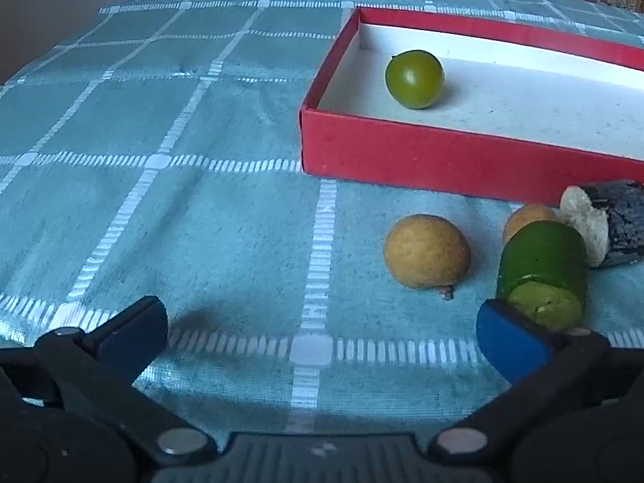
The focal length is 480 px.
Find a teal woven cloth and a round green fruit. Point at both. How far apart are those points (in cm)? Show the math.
Teal woven cloth: pixel (136, 162), depth: about 23.9 cm
Round green fruit: pixel (413, 75), depth: about 26.2 cm
Difference across the image: about 15.8 cm
Depth difference = 26.2 - 23.9 = 2.3 cm
Total distance = sqrt(difference across the image^2 + depth difference^2) = sqrt(15.8^2 + 2.3^2) = 16.0 cm
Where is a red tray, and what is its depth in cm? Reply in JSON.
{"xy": [537, 110], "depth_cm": 28.4}
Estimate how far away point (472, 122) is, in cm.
26.6
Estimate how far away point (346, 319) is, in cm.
16.0
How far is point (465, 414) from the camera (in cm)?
12.7
